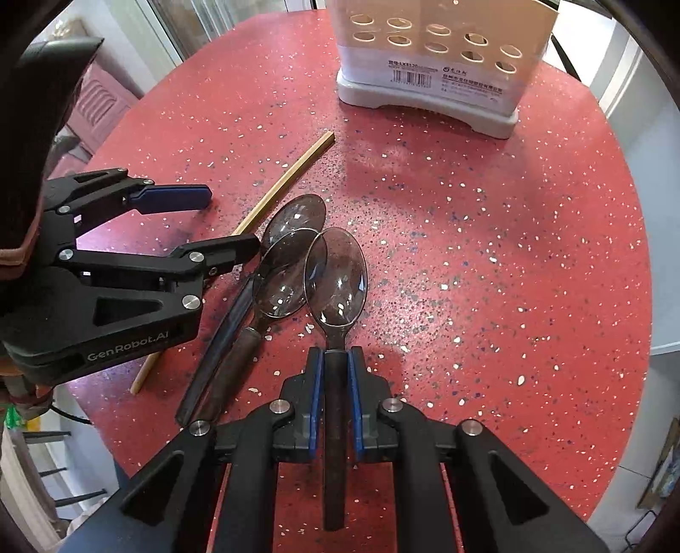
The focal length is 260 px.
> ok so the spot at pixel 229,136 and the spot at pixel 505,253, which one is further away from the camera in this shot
The farther one is the spot at pixel 229,136.
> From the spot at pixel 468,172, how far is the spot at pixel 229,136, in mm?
I get 197 millimeters.
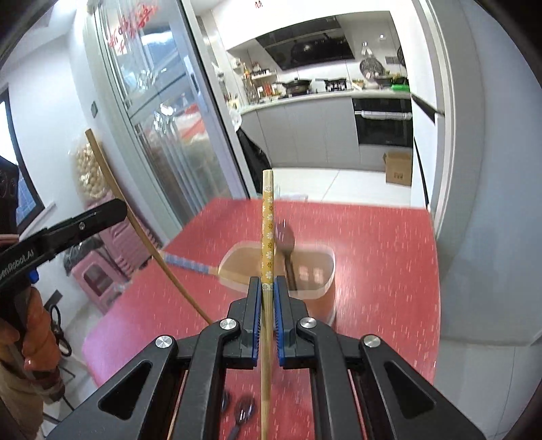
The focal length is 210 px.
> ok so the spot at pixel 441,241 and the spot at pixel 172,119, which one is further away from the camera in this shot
The farther one is the spot at pixel 172,119.
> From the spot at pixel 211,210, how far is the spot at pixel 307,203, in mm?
I get 361 millimeters.
